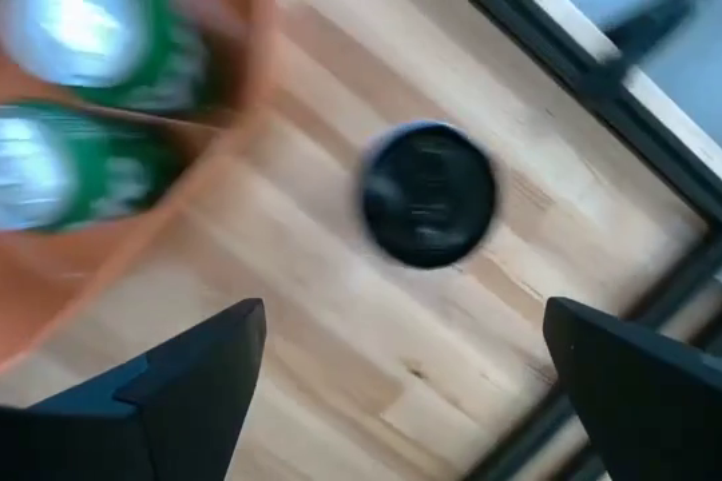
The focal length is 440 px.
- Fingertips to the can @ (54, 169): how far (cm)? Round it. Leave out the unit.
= 17
